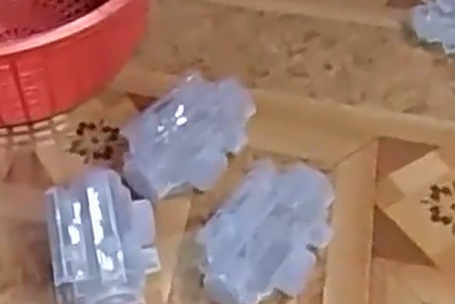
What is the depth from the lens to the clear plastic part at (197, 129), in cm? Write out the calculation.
Edges: (123, 136), (247, 136)
Real size parallel to the image plane ≈ 6.0 cm
Size in the image = 247 - 123 = 124 px
Focal length ≈ 900 px
Distance = focal length · real size / size in the image = 900 · 6.0 / 124 = 43.5 cm
